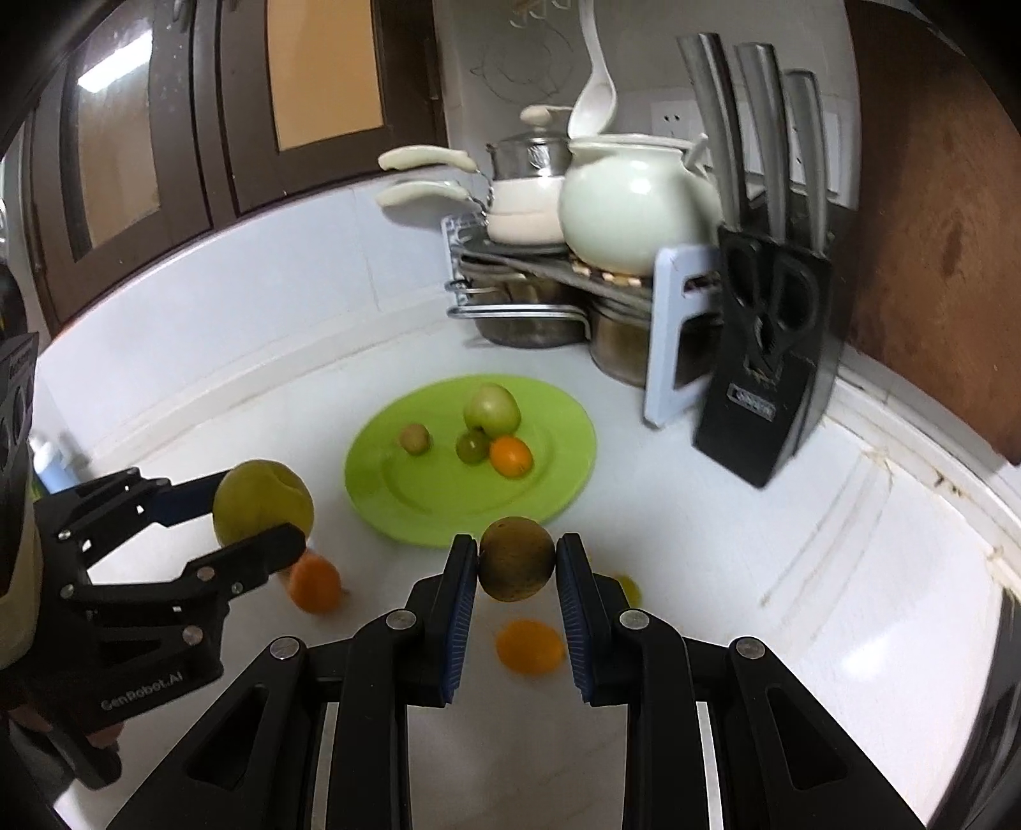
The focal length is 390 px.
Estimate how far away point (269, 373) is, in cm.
49.5
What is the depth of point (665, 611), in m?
0.220
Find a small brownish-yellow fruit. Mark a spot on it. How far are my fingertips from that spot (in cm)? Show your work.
Where the fingertips would meet: pixel (519, 547), depth ~ 12.9 cm
Small brownish-yellow fruit: pixel (515, 548), depth ~ 11.7 cm
Ahead = object depth - fingertip depth = 11.7 - 12.9 = -1.2 cm
Right of the fingertips ~ -0.1 cm
Down from the fingertips ~ -0.3 cm
Total distance = sqrt(ahead**2 + right**2 + down**2) = sqrt((-1.2)**2 + (-0.1)**2 + (-0.3)**2) = 1.2 cm
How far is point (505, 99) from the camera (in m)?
0.421
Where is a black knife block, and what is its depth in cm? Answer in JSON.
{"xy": [757, 419], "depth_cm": 26.8}
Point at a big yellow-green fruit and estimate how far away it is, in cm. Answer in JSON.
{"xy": [260, 494], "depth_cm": 13.5}
